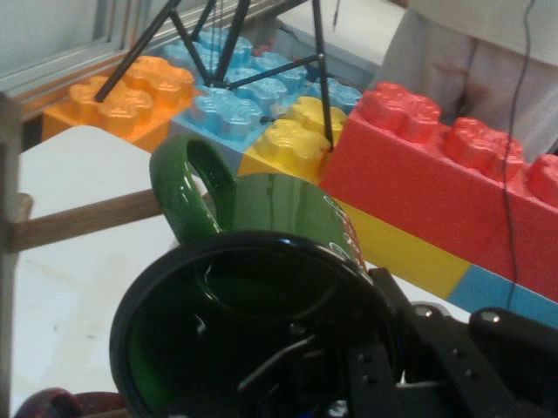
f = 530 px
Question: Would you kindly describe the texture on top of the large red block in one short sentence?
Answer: The top of the red block has raised, rounded studs with a lobed shape.

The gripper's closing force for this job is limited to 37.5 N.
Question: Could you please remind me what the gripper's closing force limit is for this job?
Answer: 37.5 N

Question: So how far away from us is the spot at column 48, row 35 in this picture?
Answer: 884 mm.

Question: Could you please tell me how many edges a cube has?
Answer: Twelve edges

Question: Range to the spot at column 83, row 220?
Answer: 167 mm.

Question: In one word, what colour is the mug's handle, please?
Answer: Green

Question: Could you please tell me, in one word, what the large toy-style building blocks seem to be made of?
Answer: Plastic

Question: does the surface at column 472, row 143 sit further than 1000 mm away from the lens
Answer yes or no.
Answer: No.

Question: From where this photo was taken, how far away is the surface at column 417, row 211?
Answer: 914 mm.

